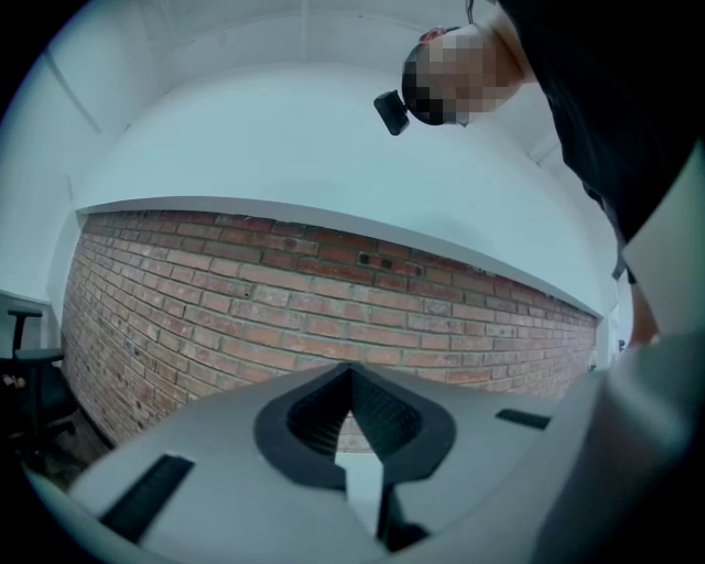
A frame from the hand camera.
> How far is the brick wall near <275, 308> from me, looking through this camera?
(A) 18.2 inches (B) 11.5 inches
(A)
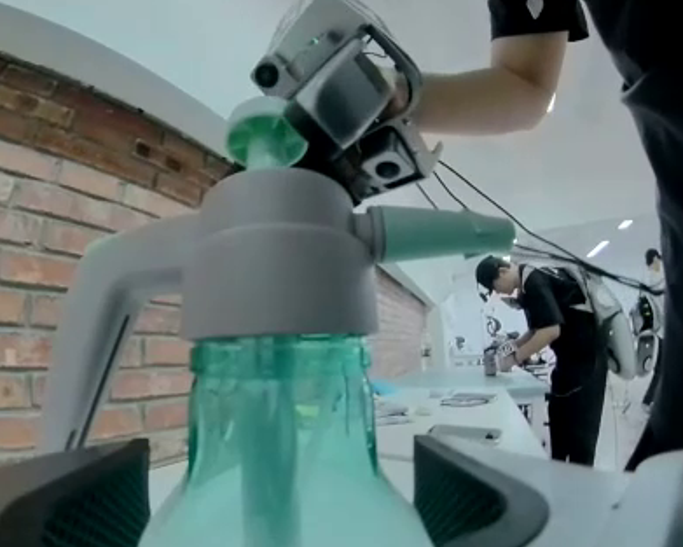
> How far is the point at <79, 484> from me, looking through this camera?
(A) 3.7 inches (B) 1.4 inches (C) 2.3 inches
(B)
